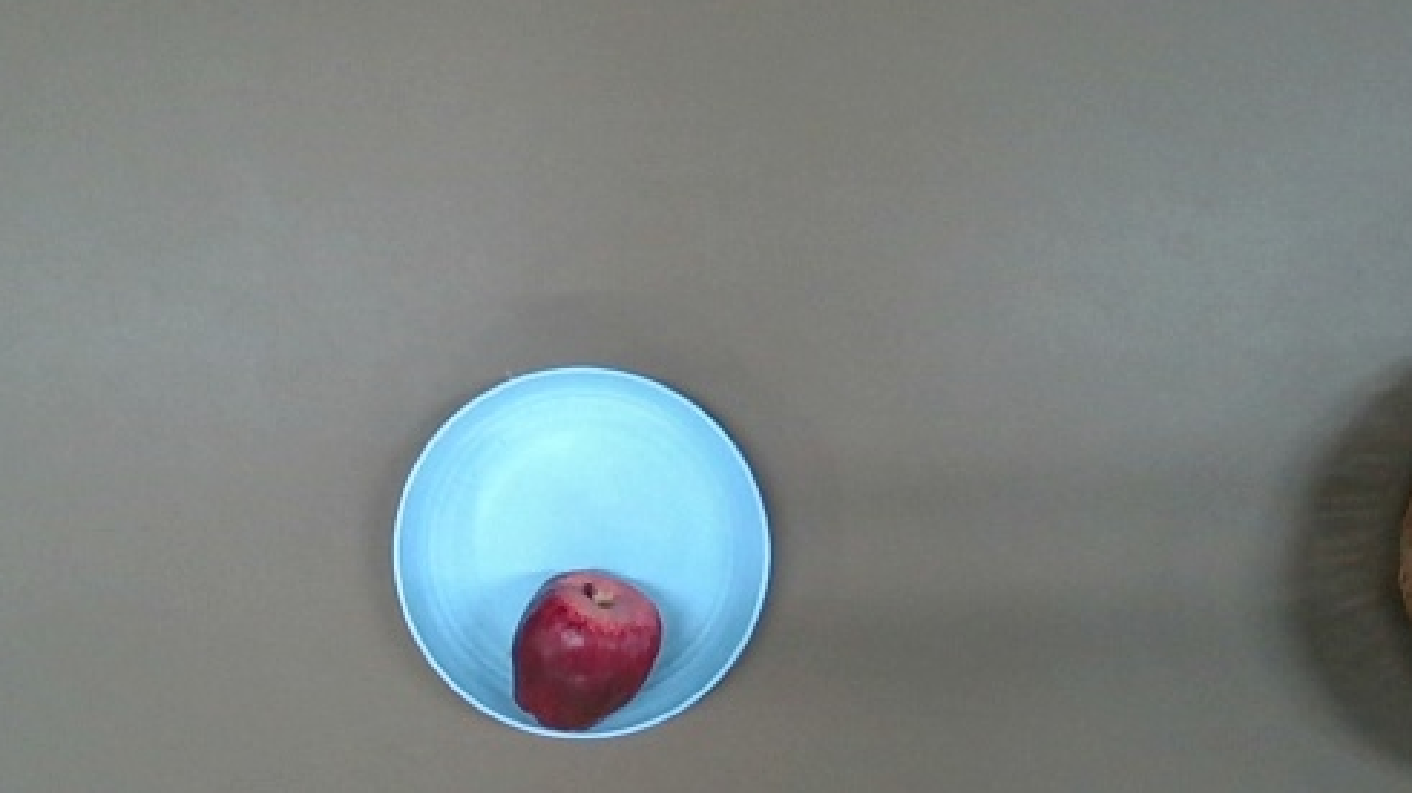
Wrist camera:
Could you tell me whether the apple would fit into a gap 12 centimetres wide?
yes
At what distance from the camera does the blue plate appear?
roughly 60.6 centimetres
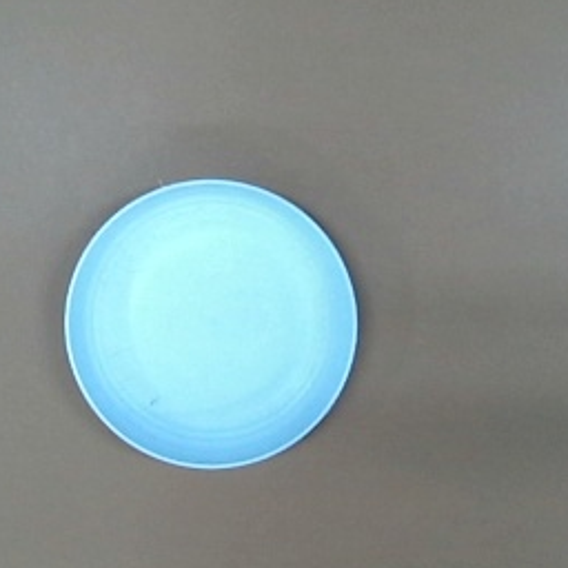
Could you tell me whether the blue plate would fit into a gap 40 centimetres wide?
yes
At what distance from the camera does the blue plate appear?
roughly 60.5 centimetres
